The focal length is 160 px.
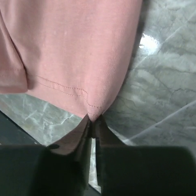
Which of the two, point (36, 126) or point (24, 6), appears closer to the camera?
point (24, 6)

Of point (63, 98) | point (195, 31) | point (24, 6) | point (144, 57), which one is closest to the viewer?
point (195, 31)

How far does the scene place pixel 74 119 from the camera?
6.95 inches

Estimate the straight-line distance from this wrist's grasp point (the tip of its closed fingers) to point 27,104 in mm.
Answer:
117

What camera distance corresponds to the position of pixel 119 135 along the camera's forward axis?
5.83 inches

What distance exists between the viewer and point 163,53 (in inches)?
3.74

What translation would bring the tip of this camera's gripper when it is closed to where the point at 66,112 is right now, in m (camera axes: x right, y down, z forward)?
(-0.031, -0.001, 0.029)

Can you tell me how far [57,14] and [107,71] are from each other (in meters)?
0.060

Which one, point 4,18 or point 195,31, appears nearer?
point 195,31

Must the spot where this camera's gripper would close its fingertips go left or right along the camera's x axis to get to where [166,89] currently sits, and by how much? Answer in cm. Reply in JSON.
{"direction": "right", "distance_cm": 4.8}

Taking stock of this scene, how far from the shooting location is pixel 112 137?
90 millimetres

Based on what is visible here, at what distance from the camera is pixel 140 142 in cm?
13.8

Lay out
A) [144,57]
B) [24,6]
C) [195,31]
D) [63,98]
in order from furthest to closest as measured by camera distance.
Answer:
[63,98] → [24,6] → [144,57] → [195,31]

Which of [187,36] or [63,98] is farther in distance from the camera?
[63,98]

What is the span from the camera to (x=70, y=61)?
0.134m

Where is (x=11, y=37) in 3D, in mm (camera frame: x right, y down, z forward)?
(-77, -54, 143)

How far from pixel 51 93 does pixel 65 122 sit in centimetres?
4.2

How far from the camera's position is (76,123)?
17.8 centimetres

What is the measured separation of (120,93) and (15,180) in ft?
0.339

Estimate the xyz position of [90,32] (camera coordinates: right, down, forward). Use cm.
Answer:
(-0.5, -4.5, 11.1)

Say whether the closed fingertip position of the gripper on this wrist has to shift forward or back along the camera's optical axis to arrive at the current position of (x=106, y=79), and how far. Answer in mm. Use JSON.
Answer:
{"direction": "back", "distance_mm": 39}

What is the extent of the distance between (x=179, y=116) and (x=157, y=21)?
6.2 cm

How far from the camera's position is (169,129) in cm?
11.7

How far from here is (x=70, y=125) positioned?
18.7 centimetres

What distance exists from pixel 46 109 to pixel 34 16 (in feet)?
0.355

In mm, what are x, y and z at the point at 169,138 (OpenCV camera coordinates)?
(54, 31, 120)

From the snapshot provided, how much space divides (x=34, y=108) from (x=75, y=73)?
0.110 meters
